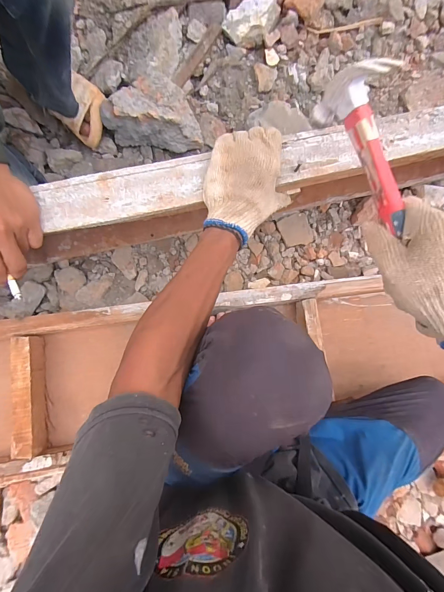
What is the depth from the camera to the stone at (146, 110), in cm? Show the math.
Edge pixels: (101, 119), (196, 119)
Physical size across the view ~ 22.4 cm
Size in pixels = 196 - 101 = 95 px
Focal length ~ 300 px
Distance from the camera = focal length * physical size / size in pixels = 300 * 22.4 / 95 = 70.7 cm
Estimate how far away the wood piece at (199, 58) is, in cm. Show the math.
Edge pixels: (220, 24), (176, 84)
Physical size across the view ~ 19.0 cm
Size in pixels = sqrt((220 - 176)**2 + (84 - 24)**2) = 74 px
Distance from the camera = focal length * physical size / size in pixels = 300 * 19.0 / 74 = 77.0 cm
